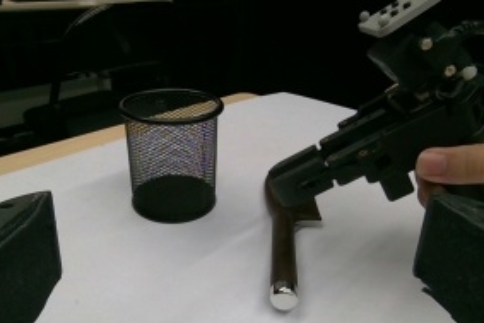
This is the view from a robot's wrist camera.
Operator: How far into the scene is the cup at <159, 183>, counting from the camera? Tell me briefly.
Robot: The distance between the lens and the cup at <159, 183> is 32.0 cm.
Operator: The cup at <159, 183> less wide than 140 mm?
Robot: Yes
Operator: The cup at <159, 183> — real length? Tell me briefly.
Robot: The estimated length of the cup at <159, 183> is 12.6 cm.
